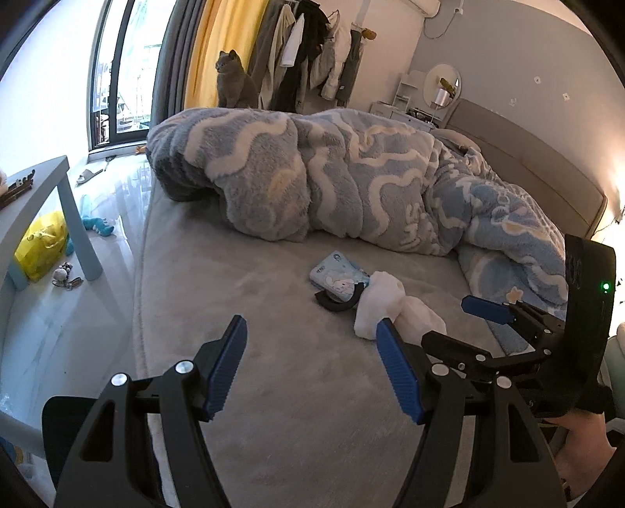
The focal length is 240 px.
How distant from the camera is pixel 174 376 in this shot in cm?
6.5

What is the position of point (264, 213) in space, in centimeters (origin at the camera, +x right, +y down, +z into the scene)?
(-5.0, -5.0, 25.5)

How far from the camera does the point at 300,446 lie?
13.1 cm

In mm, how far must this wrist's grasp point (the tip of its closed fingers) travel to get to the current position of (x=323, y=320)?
107

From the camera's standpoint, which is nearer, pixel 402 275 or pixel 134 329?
pixel 134 329

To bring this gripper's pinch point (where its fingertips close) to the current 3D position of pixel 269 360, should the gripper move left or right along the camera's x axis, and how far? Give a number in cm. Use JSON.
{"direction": "left", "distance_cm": 3.3}

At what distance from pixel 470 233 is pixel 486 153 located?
1.58 meters

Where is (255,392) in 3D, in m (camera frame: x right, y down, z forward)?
(-0.042, 0.100, 0.157)

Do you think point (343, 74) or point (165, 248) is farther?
point (343, 74)

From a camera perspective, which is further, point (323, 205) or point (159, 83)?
point (159, 83)

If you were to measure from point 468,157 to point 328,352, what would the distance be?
1.60 meters

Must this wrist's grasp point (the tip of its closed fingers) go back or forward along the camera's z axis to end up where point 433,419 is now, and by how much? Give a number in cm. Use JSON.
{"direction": "back", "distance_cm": 8.1}

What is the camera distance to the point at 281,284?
0.25 meters

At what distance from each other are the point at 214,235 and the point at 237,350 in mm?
218

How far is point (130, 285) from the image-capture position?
0.66m

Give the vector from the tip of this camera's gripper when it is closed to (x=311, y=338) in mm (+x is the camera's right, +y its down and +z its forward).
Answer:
(1, 37, 80)

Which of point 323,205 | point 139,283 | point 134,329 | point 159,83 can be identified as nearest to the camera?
point 134,329

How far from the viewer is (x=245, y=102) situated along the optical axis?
86.9 cm

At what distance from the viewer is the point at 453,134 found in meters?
1.34

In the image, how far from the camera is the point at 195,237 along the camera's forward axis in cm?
27.3

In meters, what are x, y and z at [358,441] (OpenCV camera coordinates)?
(0.036, 0.138, 0.140)

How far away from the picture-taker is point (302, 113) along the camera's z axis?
169.1 cm

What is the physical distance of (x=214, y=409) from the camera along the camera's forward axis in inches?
2.49

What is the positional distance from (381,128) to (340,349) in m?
0.37

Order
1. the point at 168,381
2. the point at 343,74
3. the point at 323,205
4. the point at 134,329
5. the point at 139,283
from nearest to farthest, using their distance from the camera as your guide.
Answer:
1. the point at 168,381
2. the point at 134,329
3. the point at 139,283
4. the point at 323,205
5. the point at 343,74

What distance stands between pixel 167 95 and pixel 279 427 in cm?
187.6

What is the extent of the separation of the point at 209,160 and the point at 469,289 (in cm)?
44.1
